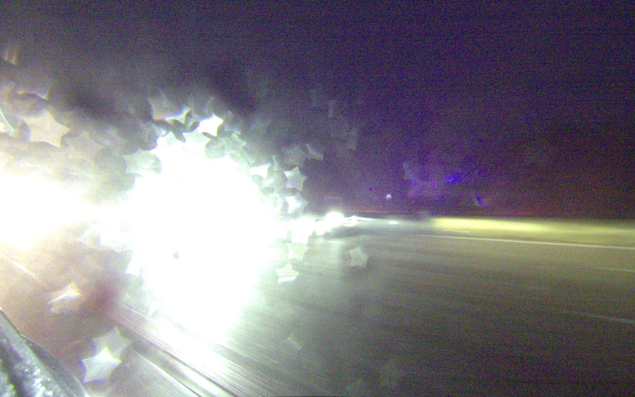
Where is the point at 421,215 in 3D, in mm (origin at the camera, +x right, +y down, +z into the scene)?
(8941, 1490, 27147)

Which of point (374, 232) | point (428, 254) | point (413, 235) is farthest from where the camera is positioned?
point (374, 232)

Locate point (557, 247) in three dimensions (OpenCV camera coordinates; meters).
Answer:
(7.30, 1.46, 9.83)

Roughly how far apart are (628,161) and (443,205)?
19.3 metres

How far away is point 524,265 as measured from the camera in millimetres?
7277

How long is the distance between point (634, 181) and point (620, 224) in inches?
1111

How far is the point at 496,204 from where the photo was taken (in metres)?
23.6

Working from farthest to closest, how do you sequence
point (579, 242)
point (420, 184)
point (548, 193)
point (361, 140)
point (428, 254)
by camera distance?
point (361, 140)
point (420, 184)
point (548, 193)
point (579, 242)
point (428, 254)

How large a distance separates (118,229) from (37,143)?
1904 cm

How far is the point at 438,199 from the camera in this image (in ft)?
86.2

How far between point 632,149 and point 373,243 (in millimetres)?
32467

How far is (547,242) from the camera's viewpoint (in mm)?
11023

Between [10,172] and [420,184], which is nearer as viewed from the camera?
[10,172]

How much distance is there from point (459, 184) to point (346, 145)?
45.7 meters

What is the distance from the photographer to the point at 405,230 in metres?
14.7

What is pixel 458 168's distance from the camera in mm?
25216

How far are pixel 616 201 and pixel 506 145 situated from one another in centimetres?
1623

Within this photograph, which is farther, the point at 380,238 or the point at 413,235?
the point at 413,235

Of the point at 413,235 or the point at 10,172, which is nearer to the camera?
the point at 10,172

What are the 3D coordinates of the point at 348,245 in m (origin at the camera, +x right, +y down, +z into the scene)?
(1.17, 1.54, 10.87)

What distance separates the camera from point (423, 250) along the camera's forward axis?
366 inches

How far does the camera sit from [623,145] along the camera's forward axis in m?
29.0

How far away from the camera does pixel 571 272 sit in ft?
21.7
